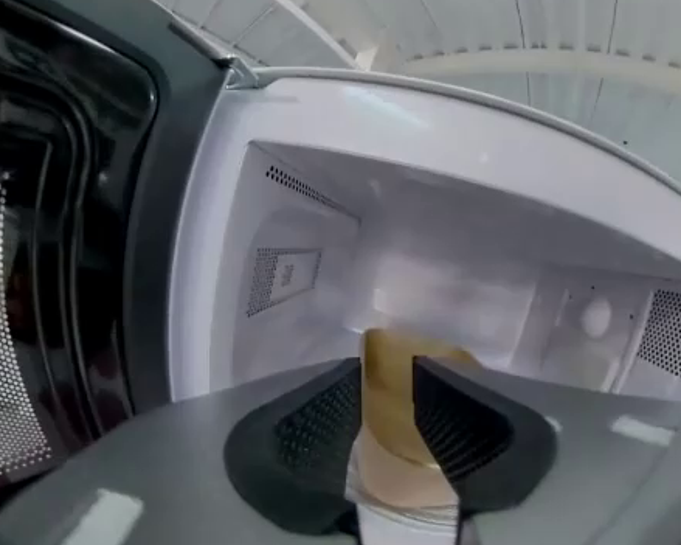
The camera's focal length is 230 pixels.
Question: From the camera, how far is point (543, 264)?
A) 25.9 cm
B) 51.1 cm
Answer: A

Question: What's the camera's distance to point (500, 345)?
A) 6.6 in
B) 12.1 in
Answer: B

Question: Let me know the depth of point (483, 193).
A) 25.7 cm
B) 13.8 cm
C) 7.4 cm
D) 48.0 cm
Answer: C

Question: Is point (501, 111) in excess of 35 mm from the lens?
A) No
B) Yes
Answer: B

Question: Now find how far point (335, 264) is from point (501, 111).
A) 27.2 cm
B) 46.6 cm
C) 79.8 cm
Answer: A

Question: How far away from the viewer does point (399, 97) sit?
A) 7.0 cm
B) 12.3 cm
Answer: A

